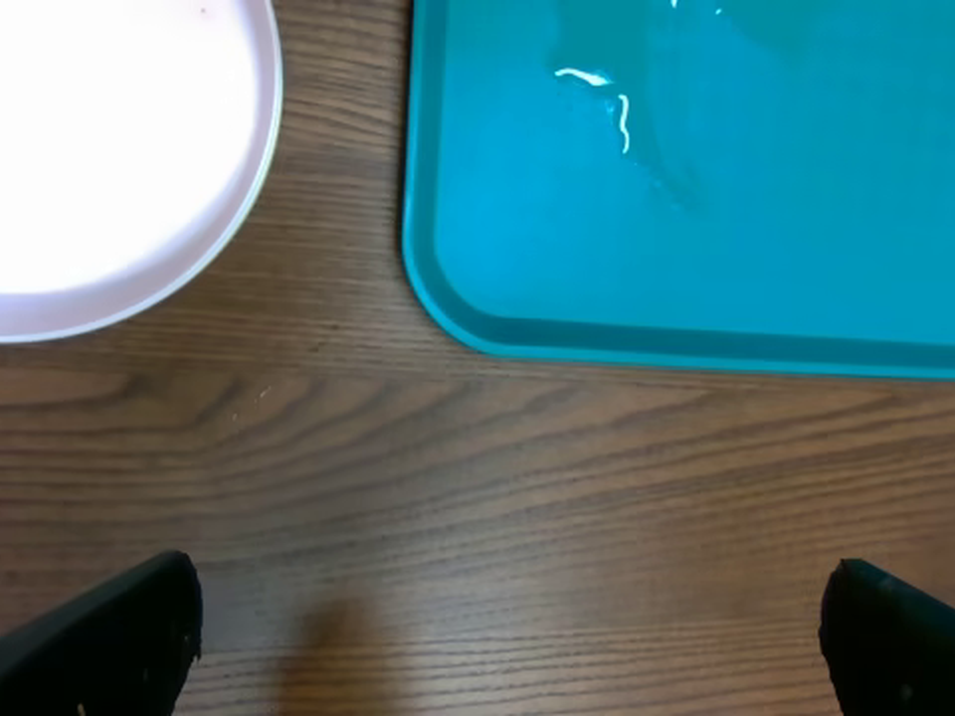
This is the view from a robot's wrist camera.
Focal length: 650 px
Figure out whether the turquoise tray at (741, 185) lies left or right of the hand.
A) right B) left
A
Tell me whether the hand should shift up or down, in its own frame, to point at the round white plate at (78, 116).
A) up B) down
A
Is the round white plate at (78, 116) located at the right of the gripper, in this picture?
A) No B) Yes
A
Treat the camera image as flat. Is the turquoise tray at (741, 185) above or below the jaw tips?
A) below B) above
B
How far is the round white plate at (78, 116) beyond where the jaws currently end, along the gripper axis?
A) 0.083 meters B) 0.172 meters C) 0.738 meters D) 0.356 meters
B
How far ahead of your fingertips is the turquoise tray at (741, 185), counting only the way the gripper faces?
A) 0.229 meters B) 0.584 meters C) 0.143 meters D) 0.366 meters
A
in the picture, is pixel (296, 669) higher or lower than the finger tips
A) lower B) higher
A
